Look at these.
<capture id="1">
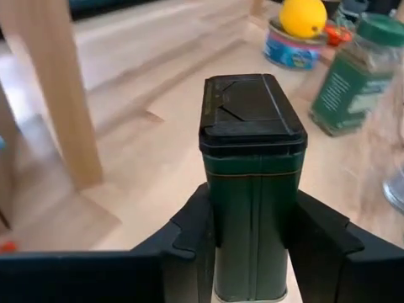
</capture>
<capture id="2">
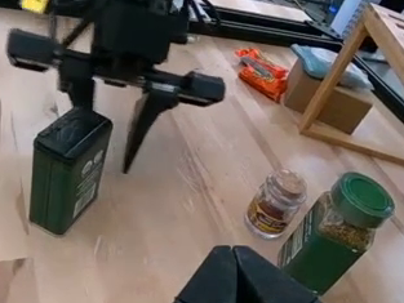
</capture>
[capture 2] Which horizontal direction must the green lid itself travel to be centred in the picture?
left
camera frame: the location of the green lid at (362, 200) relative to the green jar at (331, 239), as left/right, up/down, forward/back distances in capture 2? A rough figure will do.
right: 2 centimeters; up: 3 centimeters; back: 1 centimeter
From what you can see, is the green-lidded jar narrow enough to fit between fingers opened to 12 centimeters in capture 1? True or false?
true
